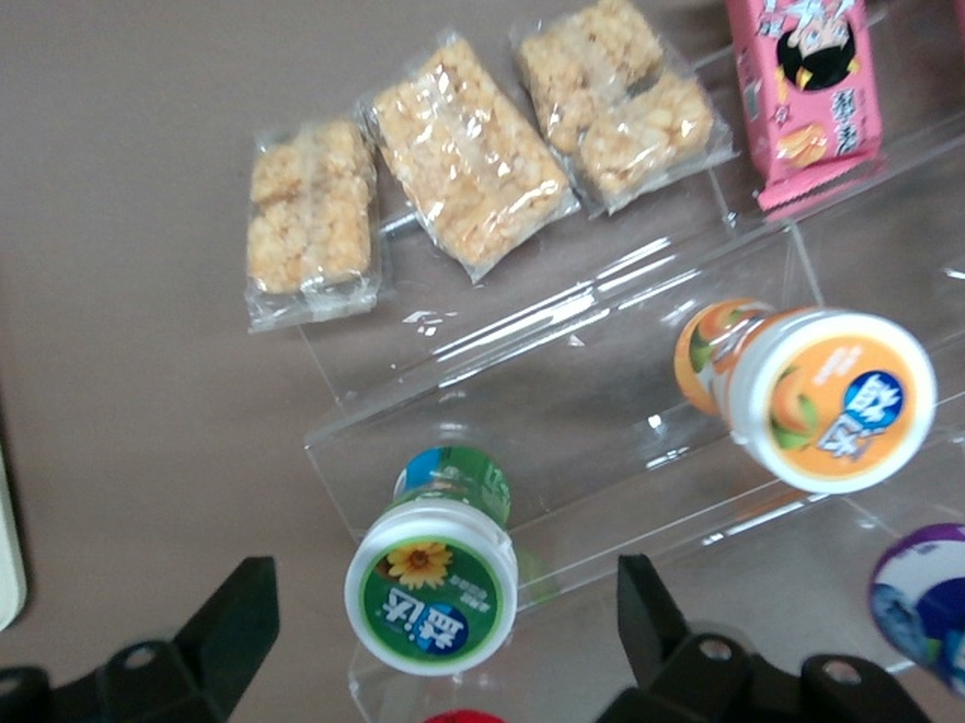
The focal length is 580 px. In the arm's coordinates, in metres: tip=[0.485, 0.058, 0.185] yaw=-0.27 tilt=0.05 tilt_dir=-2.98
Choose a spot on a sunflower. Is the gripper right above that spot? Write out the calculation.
Sunflower: pixel (431, 579)
Going straight down, the gripper lands at: (463, 515)
Gap right in the image ≈ -0.010 m
Gap up in the image ≈ -0.018 m
Image right, in the arm's axes = (cos(yaw), sin(yaw)) = (cos(-0.27), sin(-0.27)) = (0.964, -0.267)
Image up, in the arm's axes = (-sin(yaw), cos(yaw)) = (0.267, 0.964)
Move = gap right × image right + gap up × image up = -0.010 × (0.964, -0.267) + (-0.018) × (0.267, 0.964) = (-0.014, -0.015) m
Target = tip + move = (0.485, 0.058) + (-0.014, -0.015) = (0.471, 0.043) m
Length of the move = √((-0.014)² + (-0.015)²) = 0.021 m
Lined up (within 0.02 m)? 0.021 ≥ 0.02, so no
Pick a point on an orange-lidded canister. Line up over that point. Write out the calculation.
Orange-lidded canister: pixel (822, 399)
Going straight down, the gripper lands at: (463, 515)
Gap right in the image ≈ 0.107 m
Gap up in the image ≈ 0.037 m
Image right, in the arm's axes = (cos(yaw), sin(yaw)) = (cos(-0.27), sin(-0.27)) = (0.964, -0.267)
Image up, in the arm's axes = (-sin(yaw), cos(yaw)) = (0.267, 0.964)
Move = gap right × image right + gap up × image up = 0.107 × (0.964, -0.267) + 0.037 × (0.267, 0.964) = (0.113, 0.007) m
Target = tip + move = (0.485, 0.058) + (0.113, 0.007) = (0.598, 0.065) m
Length of the move = √(0.113² + 0.007²) = 0.113 m
Lined up before the move (within 0.02 m)? 0.113 ≥ 0.02, so no
